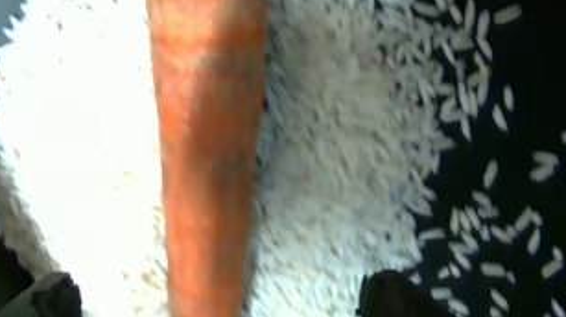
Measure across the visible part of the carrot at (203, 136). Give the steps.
Physical span: about 2.2 cm
Edges: (161, 136), (257, 136)
Span in pixels = 257 - 161 = 96 px
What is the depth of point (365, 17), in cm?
15.2
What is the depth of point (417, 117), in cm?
15.7
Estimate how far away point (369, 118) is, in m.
0.156
